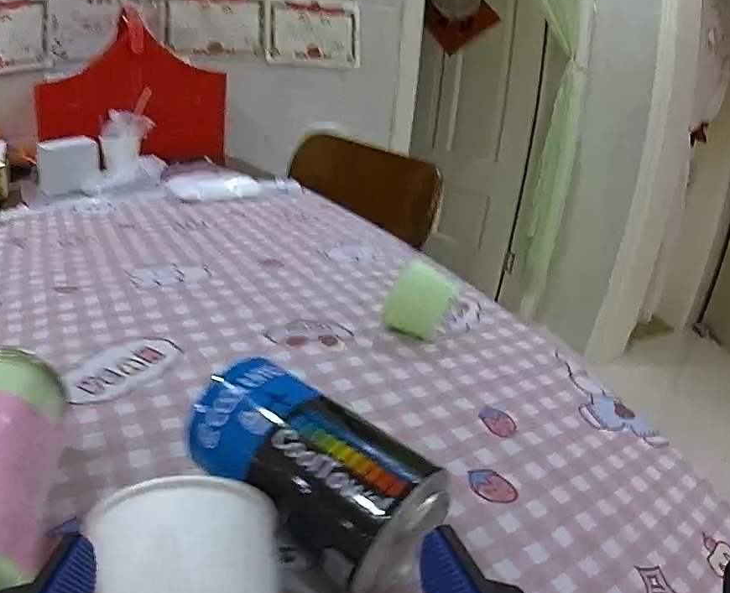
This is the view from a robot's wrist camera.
the green cup near (413, 301) to the pink checked tablecloth near (544, 429) straight line: 14 centimeters
the green cup near (413, 301) camera range: 41 centimeters
more distant of the pink checked tablecloth near (544, 429) / the blue-black can near (325, 475): the pink checked tablecloth
point (623, 221) z distance from camera: 197 centimeters
depth to point (586, 96): 199 centimeters
sensor-to-point (372, 274) distance: 55 centimeters
depth at point (625, 248): 198 centimeters
Euclidean the blue-black can near (325, 475)–point (643, 157): 211 centimeters
